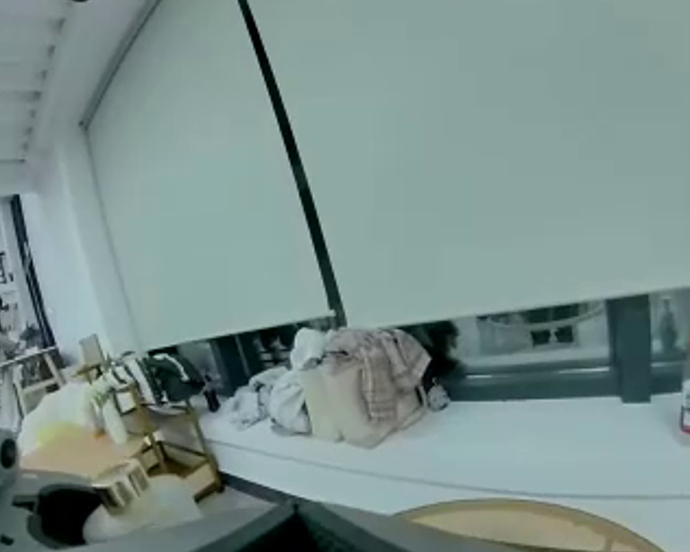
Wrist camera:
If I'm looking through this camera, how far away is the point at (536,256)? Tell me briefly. 78.1cm from the camera.
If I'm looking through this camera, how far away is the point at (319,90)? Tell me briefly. 102.6cm from the camera.
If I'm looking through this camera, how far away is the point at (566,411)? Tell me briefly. 77.5cm from the camera.
